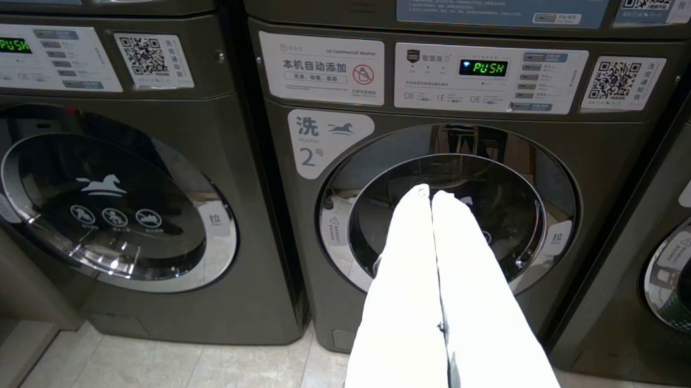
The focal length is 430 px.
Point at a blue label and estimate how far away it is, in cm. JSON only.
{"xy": [529, 16], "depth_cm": 57.5}
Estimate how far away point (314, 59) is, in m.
0.643
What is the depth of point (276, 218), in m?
0.993
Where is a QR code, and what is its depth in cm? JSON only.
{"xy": [142, 49], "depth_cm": 65.6}
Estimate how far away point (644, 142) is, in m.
0.745
